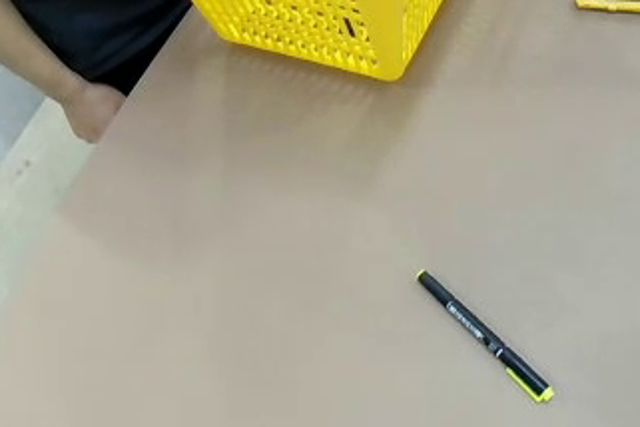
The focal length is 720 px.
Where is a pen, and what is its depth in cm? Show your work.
Location: (507, 356)
Edges: (420, 271), (548, 400)
Size in pixels = sqrt((548 - 420)^2 + (400 - 271)^2) = 182 px
True size ≈ 13.4 cm
Depth = focal length * true size / size in pixels = 720 * 13.4 / 182 = 53.0 cm
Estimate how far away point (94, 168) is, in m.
0.61
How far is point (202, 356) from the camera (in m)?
0.53
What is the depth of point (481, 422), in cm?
49.3
